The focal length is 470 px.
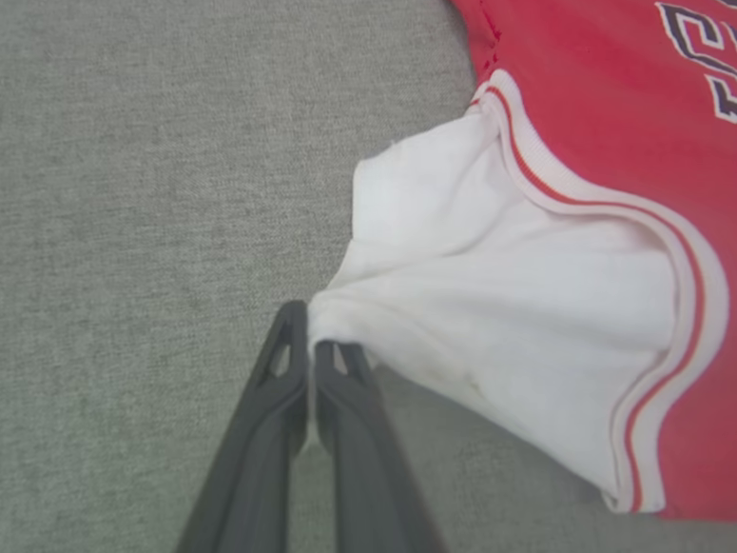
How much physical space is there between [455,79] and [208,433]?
6.09 inches

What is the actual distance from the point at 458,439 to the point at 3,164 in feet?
0.564

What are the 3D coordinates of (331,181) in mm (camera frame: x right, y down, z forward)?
(-13, -32, 157)

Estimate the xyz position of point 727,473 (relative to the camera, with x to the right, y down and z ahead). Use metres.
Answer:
(0.105, 0.058, 0.138)

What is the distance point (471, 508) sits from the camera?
130mm

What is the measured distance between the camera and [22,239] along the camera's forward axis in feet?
0.444

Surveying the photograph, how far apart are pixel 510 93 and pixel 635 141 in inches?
1.93

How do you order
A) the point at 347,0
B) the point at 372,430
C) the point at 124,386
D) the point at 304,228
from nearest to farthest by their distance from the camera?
the point at 372,430 < the point at 124,386 < the point at 304,228 < the point at 347,0

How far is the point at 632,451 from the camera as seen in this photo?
0.133 m

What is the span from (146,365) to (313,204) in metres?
0.072

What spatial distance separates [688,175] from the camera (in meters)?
0.171

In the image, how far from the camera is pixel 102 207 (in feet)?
0.468

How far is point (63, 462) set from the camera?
11.7 centimetres

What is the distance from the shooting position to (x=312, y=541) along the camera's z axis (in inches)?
4.71

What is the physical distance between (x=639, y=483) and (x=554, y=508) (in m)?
0.025

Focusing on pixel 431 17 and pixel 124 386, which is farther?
pixel 431 17

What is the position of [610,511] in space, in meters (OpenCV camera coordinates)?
(0.069, 0.068, 0.135)

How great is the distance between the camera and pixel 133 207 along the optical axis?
14.4 cm

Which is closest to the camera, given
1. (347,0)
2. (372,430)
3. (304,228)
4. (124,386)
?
(372,430)

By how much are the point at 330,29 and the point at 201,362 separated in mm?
142

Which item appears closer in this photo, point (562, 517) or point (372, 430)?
point (372, 430)

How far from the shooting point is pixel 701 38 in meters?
0.210

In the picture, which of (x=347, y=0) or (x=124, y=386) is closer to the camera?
(x=124, y=386)
